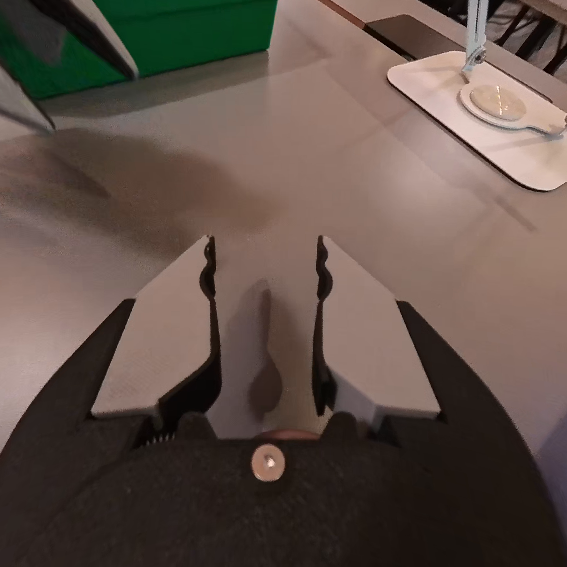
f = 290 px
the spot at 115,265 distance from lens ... 18.8 cm
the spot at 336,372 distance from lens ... 7.2 cm
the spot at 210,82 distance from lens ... 29.3 cm
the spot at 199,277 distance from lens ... 10.1 cm
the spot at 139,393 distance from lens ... 6.5 cm
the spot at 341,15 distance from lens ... 40.9 cm
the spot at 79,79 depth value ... 24.5 cm
